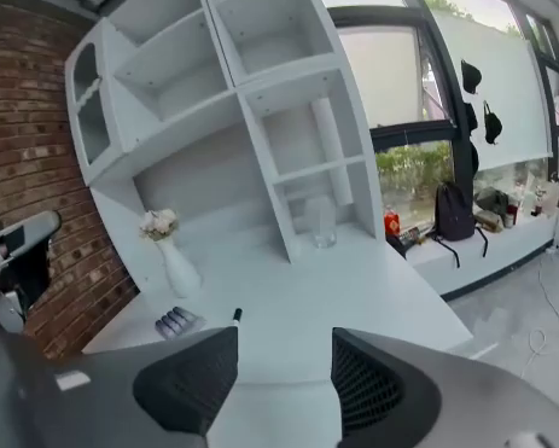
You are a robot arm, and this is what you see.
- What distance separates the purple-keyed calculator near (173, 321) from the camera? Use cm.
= 37.2
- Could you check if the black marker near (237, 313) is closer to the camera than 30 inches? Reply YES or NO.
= YES.
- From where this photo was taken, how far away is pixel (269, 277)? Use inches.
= 20.0
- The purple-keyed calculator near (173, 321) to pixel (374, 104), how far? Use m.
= 1.453
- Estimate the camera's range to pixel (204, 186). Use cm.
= 81.9
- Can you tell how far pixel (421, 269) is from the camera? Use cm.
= 85.2
